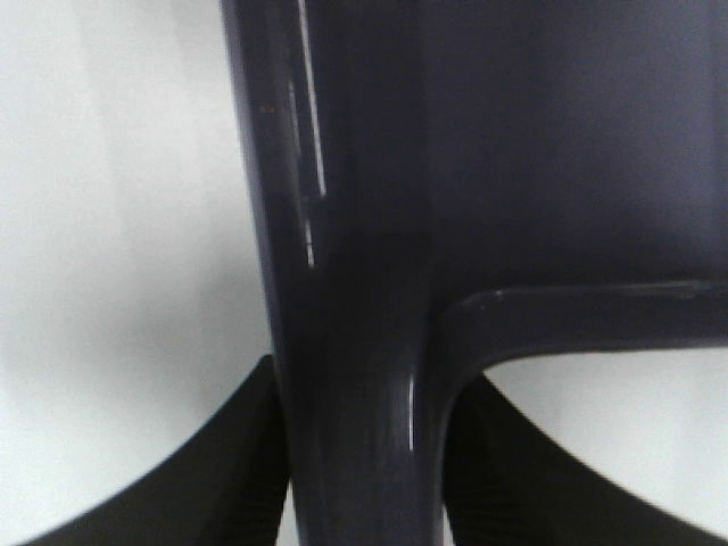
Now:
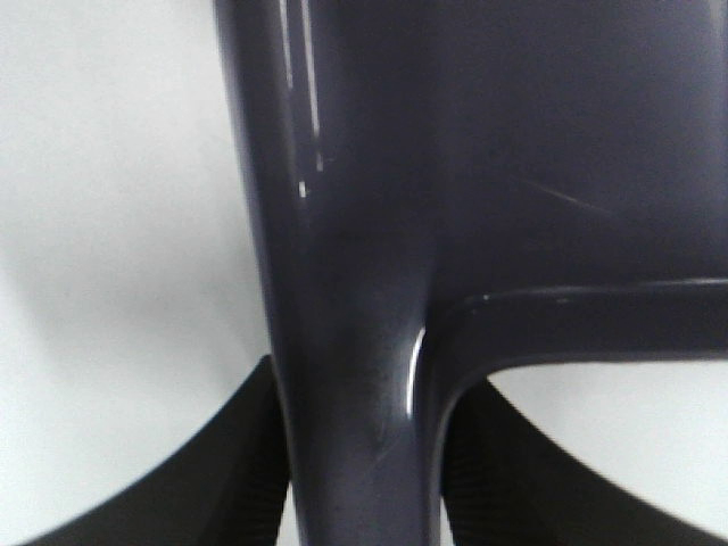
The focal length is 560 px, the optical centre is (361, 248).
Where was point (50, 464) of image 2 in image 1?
[96, 459]
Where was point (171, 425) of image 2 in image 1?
hidden
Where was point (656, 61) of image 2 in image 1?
out of view
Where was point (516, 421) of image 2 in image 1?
on the gripper
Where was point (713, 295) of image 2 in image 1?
out of view
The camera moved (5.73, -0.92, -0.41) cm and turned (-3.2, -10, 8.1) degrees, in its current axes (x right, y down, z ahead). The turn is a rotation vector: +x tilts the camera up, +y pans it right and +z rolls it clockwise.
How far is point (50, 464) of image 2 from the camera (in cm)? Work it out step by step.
In image 1: (96, 459)
Lens distortion: small
Corrected for the turn = (96, 459) rotated by (3.2, 10, -8.1) degrees = (238, 439)
Shift in x = 238 - 50 = 188 px
Pixels from centre = 238 - 361 = -123 px
Depth = (focal length * move right - pixels from centre * move ahead) / shift = (560 * 5.73 - (-123) * (-0.41)) / 188 = (3208.8 - 50.43) / 188 = 3158.37 / 188 = 16.8 cm
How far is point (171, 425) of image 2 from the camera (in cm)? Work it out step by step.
In image 1: hidden, so can't triangulate
Depth by eye ≈ 15.8 cm
